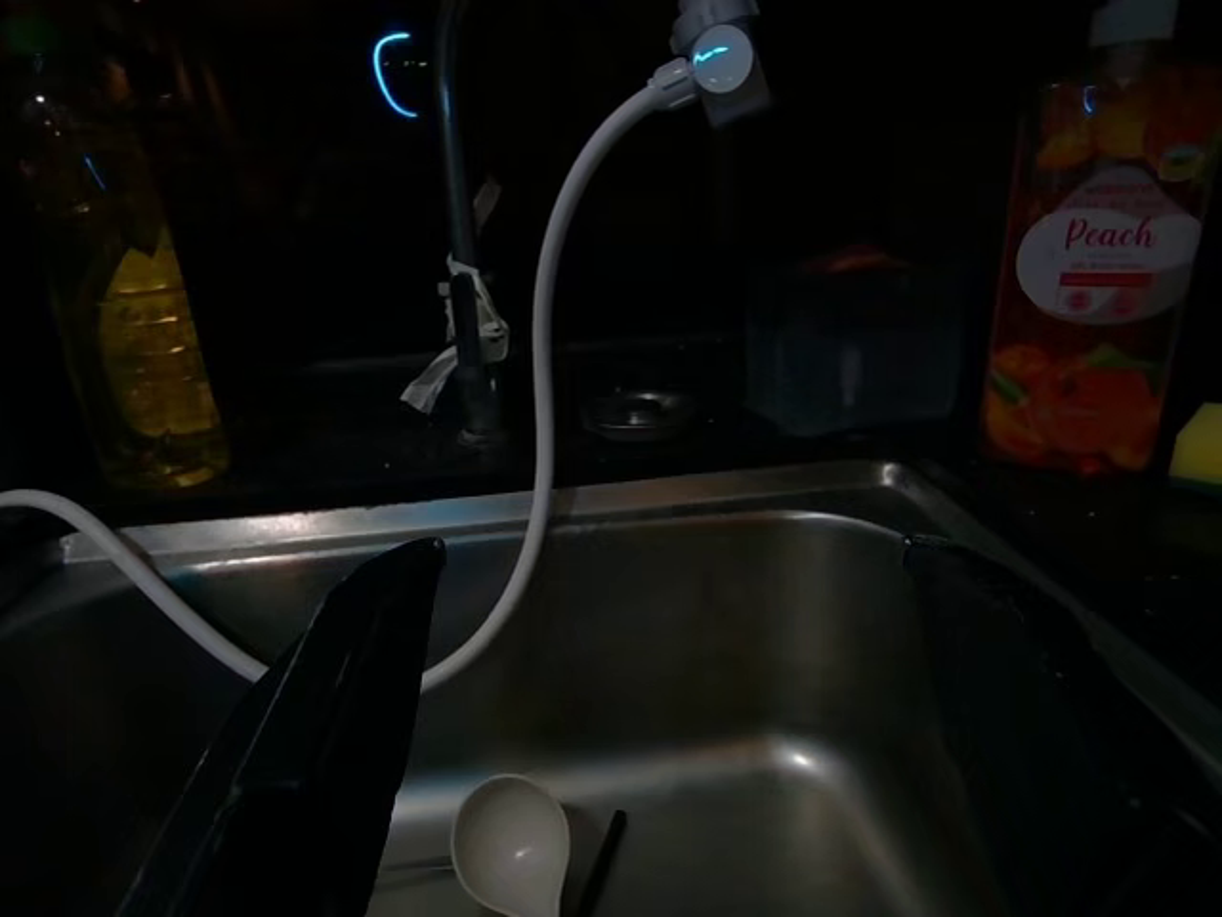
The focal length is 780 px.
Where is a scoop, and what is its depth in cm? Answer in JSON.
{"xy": [510, 830], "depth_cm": 47.3}
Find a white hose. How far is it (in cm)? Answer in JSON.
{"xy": [642, 104], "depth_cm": 35.7}
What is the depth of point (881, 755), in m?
0.47
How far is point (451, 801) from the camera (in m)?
0.49
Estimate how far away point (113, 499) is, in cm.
46.9
